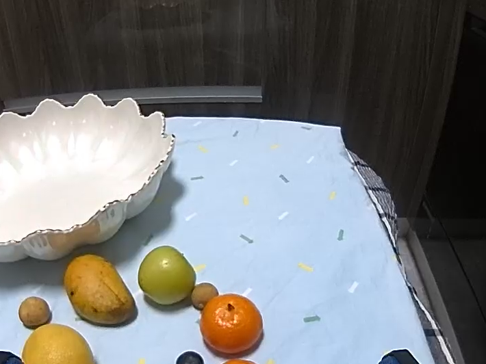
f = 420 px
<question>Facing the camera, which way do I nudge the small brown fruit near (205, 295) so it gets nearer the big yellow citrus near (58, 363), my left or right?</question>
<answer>right</answer>
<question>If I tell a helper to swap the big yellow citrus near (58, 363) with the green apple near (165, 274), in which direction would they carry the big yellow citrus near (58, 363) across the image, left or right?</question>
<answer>right</answer>
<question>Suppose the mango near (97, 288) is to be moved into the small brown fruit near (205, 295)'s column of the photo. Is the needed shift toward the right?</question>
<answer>yes</answer>
